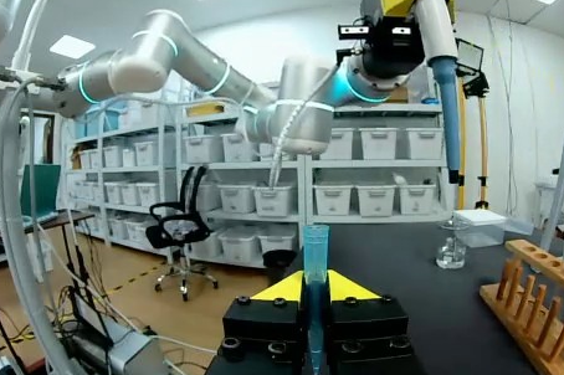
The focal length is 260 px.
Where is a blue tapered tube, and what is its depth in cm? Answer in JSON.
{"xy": [442, 65], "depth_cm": 15.5}
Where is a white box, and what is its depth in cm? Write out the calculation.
Location: (377, 199)
Edges: (359, 201), (393, 201)
Size in pixels = 393 - 359 = 34 px
Physical size ≈ 24.8 cm
Depth = focal length * physical size / size in pixels = 260 * 24.8 / 34 = 189.6 cm
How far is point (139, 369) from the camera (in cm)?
57.5
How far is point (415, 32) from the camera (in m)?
0.223
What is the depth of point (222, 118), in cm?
209.5
